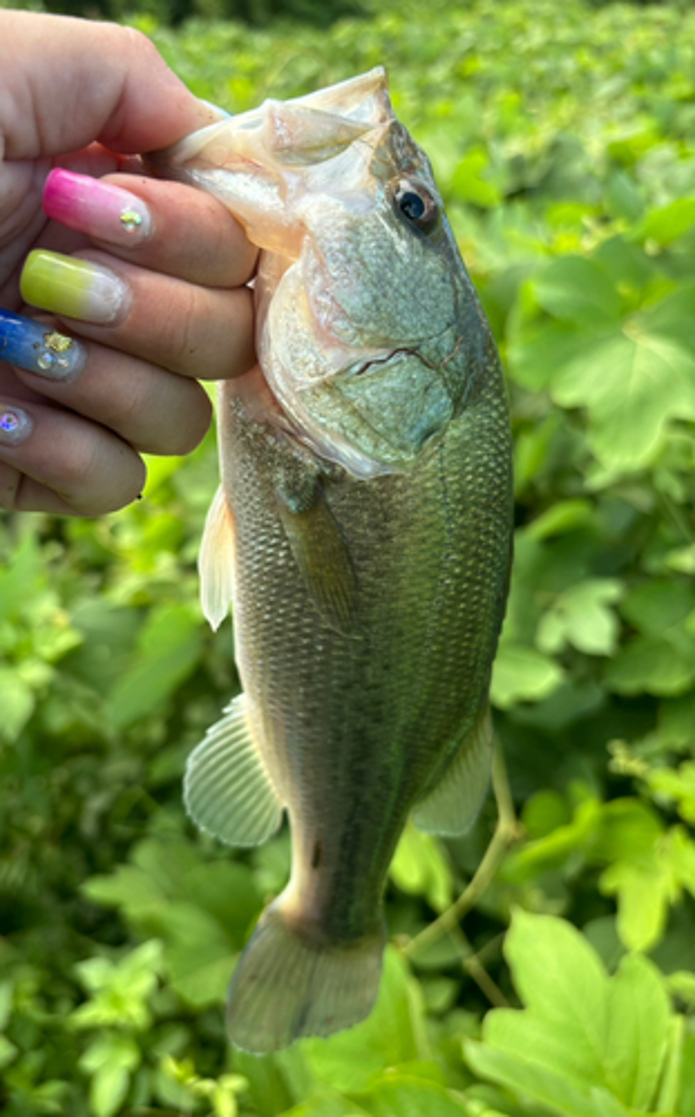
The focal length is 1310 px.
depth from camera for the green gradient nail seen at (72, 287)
15.0 inches or so.
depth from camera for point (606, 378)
24.9 inches or so.
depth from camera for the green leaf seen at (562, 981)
19.5 inches or so.
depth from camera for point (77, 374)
15.9 inches or so.
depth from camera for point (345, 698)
18.3 inches or so.
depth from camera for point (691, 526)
28.9 inches or so.
